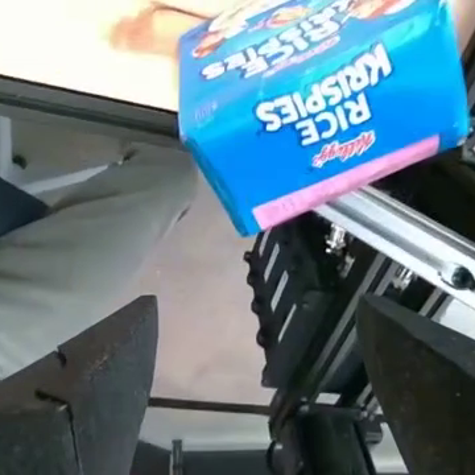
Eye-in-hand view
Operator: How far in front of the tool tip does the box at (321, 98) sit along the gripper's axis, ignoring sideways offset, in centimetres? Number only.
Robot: 1.3
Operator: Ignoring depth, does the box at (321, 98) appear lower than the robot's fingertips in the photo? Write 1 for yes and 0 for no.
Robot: 0
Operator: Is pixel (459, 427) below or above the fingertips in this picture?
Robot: below
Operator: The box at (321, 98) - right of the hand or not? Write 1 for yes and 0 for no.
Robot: 1
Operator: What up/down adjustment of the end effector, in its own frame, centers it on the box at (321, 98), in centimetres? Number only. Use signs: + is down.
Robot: -5.1
